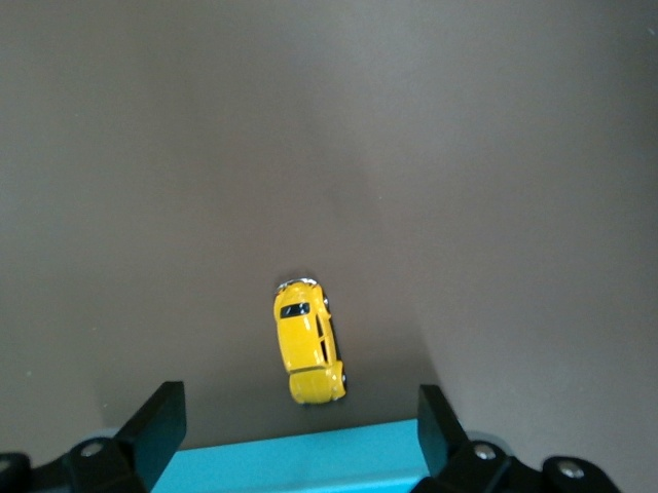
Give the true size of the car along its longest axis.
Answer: Best guess, 10.8 cm.
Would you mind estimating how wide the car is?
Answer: I'd put it at 4.7 cm.
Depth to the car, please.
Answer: It's 32.5 cm away.
